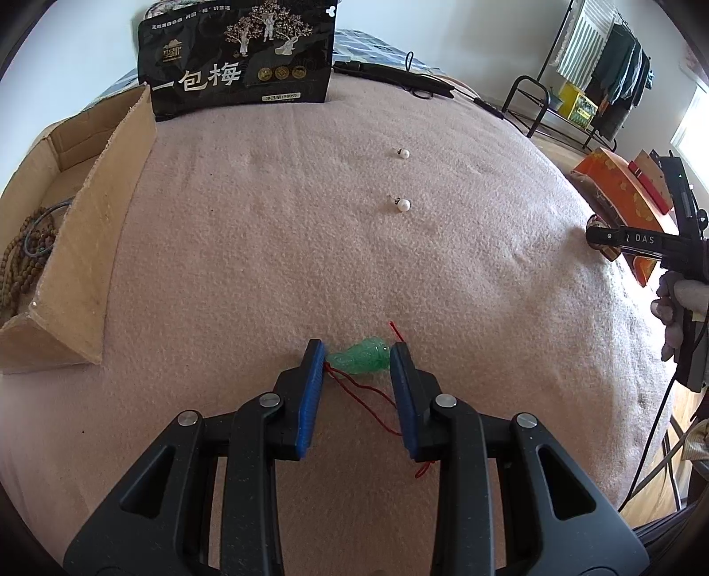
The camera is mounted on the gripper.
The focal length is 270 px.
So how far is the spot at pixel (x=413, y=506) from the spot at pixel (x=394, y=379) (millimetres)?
approximately 68 millimetres
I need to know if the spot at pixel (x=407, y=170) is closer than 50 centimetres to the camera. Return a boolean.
true
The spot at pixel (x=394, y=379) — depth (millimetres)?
approximately 102 millimetres
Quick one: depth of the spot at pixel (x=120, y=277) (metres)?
approximately 0.123 metres
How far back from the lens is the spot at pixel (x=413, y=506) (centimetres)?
approximately 9.2 centimetres
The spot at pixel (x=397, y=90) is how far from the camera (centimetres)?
approximately 35.8 centimetres
